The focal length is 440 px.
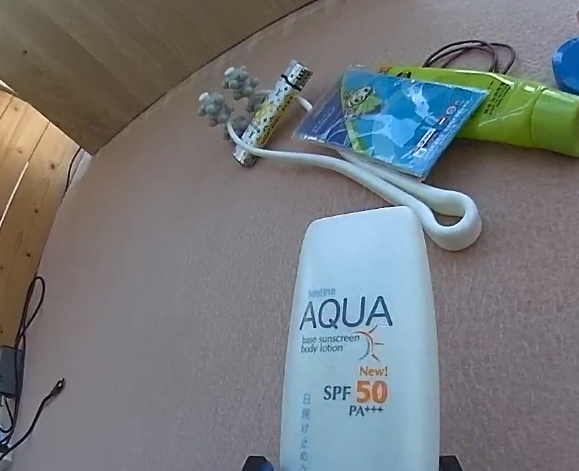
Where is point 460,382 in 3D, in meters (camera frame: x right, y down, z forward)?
(0.064, 0.054, 0.149)

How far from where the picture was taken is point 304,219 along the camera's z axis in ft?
0.81

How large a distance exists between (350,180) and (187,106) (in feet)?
0.97

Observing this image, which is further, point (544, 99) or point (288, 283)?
point (288, 283)

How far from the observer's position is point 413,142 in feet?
0.65

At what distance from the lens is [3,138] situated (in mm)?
638

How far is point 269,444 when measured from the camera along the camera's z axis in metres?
0.19

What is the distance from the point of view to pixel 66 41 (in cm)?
49.8

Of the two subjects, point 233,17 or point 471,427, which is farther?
point 233,17

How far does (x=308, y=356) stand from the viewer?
11.2 cm

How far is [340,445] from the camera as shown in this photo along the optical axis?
9.6cm

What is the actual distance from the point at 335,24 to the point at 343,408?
1.109 ft

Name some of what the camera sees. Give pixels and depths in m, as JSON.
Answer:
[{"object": "white sunscreen tube", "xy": [358, 402], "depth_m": 0.099}]

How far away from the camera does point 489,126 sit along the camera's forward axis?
0.18m

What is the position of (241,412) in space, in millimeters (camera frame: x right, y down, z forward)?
(-27, 90, 214)

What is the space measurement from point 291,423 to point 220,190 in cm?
24.0

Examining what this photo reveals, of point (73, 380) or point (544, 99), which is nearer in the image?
point (544, 99)
